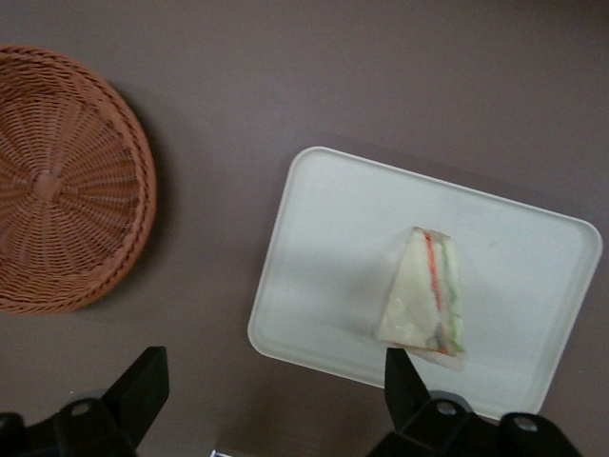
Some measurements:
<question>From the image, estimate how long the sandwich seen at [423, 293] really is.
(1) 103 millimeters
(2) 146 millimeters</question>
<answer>2</answer>
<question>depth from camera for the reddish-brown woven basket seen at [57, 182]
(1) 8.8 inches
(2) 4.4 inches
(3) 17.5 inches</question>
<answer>3</answer>
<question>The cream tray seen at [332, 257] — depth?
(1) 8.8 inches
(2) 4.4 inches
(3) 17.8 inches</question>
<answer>3</answer>
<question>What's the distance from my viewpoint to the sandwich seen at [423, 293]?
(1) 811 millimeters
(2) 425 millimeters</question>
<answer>2</answer>
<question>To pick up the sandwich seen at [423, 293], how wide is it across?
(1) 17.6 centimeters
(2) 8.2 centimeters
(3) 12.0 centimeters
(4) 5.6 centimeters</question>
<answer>2</answer>
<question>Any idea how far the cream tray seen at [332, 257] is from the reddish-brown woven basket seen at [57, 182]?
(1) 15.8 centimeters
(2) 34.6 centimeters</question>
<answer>2</answer>
